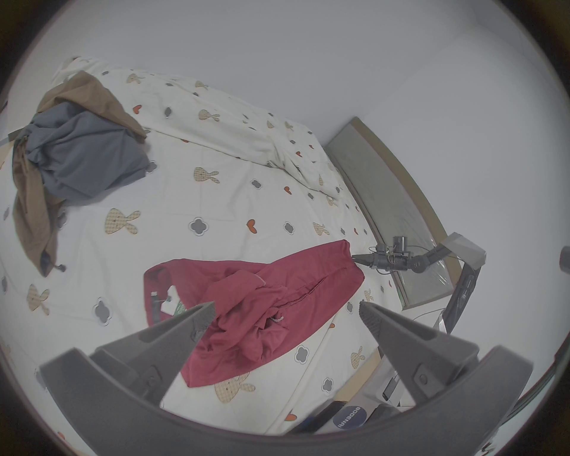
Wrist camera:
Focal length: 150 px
Distance (pixel (222, 178), pixel (250, 353)) (centimetres) = 46.2
pixel (262, 161) distance from lens (centimetres) = 60.4
camera proximity pixel (273, 166) vs pixel (222, 178) = pixel (222, 178)
camera-to-pixel (285, 132) distance (centimetres) = 82.3
pixel (250, 353) distance to camera (centimetres) = 23.1
